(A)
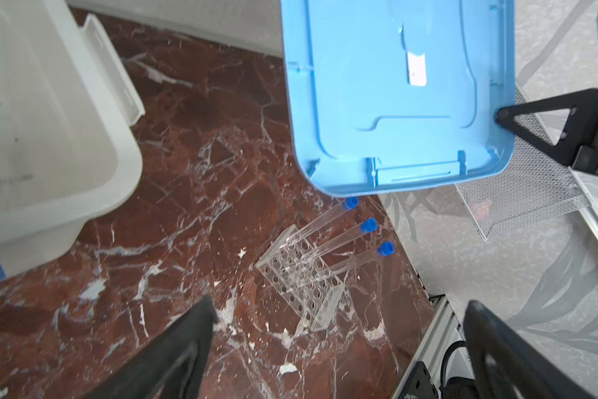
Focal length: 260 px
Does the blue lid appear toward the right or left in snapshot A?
Right.
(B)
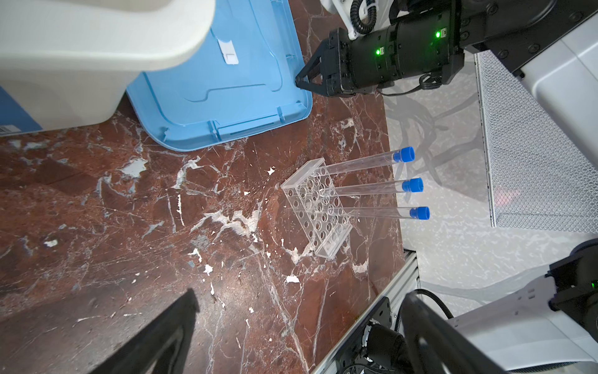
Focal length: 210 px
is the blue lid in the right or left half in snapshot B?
Left.
